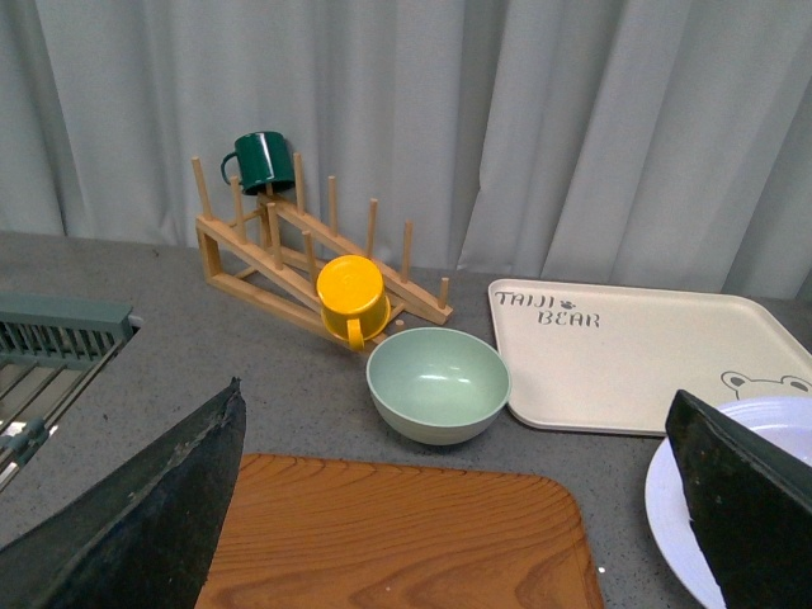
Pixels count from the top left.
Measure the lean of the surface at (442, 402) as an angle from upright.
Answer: Around 89°.
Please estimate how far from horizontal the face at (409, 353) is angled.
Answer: Around 60°.
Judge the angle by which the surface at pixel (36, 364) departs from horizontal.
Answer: Around 6°.
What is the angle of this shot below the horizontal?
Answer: Around 33°.
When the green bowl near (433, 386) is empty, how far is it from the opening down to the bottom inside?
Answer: Around 0.048 m.
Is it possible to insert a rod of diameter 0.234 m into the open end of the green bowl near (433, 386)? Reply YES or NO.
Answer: NO.
